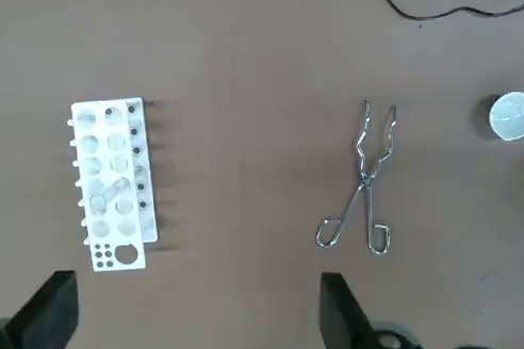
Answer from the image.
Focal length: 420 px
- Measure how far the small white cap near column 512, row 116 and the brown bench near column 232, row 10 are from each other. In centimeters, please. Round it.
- About 42 cm.
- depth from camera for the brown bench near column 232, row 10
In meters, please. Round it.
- About 0.58 m.
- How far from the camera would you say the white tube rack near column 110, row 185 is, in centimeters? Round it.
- About 53 cm.
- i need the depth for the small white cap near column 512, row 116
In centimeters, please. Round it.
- About 58 cm.
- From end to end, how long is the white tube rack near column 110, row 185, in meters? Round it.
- About 0.22 m.
